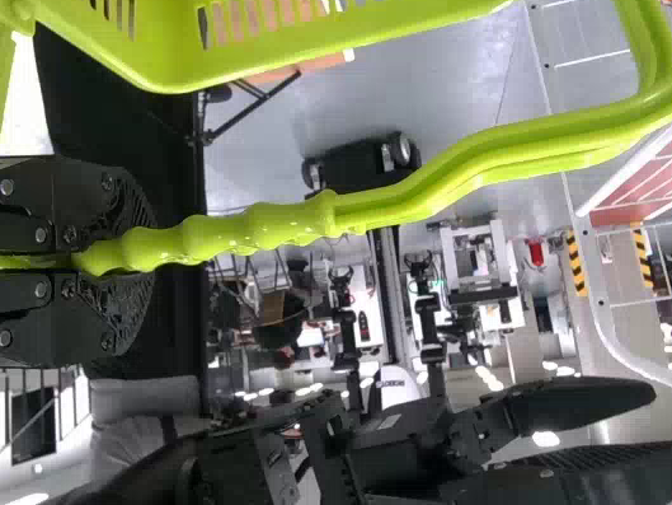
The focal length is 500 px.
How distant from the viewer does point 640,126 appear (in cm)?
15.0

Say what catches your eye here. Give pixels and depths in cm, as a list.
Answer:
- basket [338,18]: 33.2 cm

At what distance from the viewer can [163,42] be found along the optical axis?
1.114 ft

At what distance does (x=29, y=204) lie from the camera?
6.06 inches

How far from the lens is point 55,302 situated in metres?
0.161

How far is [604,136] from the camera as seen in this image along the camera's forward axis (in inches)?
5.97

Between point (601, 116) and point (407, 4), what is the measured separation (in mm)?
210

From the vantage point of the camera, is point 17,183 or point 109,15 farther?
point 109,15

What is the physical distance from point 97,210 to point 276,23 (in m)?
0.221

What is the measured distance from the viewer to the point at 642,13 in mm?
175

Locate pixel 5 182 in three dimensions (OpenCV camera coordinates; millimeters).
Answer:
(-98, -21, 146)

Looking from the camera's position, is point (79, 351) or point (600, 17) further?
point (600, 17)

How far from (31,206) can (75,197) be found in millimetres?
20

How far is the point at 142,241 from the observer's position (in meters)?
0.168

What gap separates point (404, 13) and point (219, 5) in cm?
13.0

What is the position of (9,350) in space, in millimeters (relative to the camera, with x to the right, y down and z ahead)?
(-99, 30, 147)

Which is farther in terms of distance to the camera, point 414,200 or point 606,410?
point 606,410

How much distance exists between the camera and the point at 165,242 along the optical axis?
16.6 cm
